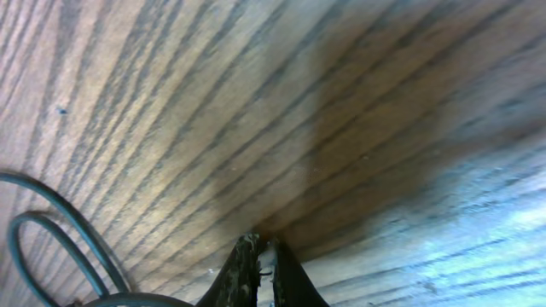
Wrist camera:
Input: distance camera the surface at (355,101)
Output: The camera is 7.1 cm from the surface at (355,101).
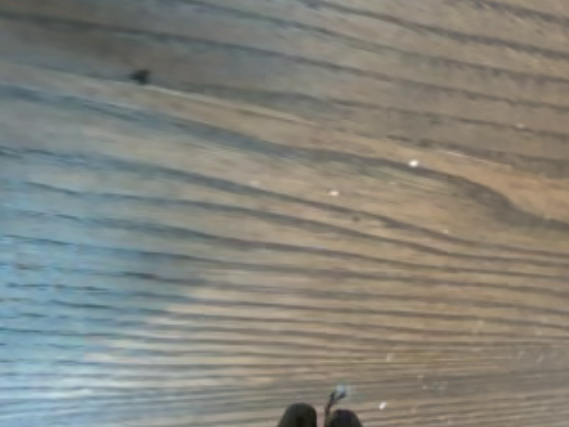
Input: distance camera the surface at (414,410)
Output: The camera is 19.7 cm from the surface at (414,410).
